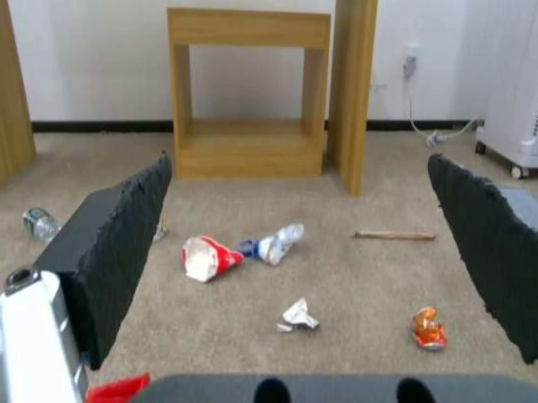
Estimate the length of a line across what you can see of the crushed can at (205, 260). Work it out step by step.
Actual span ~ 12.4 cm
Endpoints: (182, 248), (225, 270)
Span in pixels = sqrt((225 - 182)**2 + (270 - 248)**2) = 48 px
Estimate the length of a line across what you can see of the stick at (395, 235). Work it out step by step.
Actual span ~ 25.8 cm
Endpoints: (354, 234), (435, 236)
Span in pixels = sqrt((435 - 354)**2 + (236 - 234)**2) = 81 px
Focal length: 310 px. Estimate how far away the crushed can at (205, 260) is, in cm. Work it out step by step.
Distance = focal length * actual span / span in pixels = 310 * 12.4 / 48 = 80.1 cm
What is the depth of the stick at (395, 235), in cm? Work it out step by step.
Distance = focal length * actual span / span in pixels = 310 * 25.8 / 81 = 98.7 cm
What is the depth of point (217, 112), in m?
1.653
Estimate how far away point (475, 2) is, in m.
1.681
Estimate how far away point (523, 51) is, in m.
1.304
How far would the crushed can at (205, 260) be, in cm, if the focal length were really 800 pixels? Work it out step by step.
Distance = focal length * actual span / span in pixels = 800 * 12.4 / 48 = 206.7 cm
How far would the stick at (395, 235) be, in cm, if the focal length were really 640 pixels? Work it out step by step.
Distance = focal length * actual span / span in pixels = 640 * 25.8 / 81 = 203.9 cm
